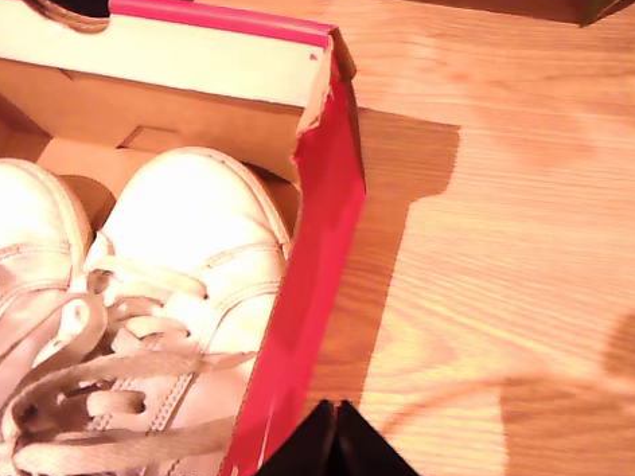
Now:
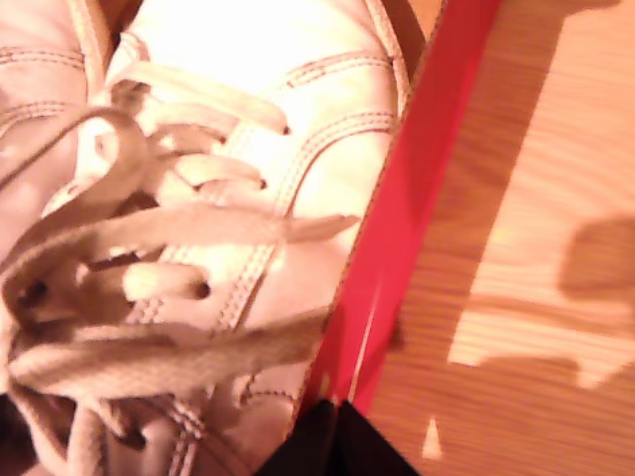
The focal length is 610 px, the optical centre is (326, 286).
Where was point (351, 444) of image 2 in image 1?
on the gripper
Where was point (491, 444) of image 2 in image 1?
out of view
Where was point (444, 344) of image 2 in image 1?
hidden
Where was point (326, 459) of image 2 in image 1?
on the gripper
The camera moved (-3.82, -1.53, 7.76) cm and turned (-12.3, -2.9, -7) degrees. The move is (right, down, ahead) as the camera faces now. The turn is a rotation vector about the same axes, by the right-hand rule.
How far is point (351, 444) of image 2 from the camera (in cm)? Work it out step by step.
Match in image 1: it moves with the camera, so can't triangulate
Depth by eye ≈ 10.8 cm
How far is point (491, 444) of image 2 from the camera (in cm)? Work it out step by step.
Match in image 1: out of view, so can't triangulate
Depth by eye ≈ 18.8 cm
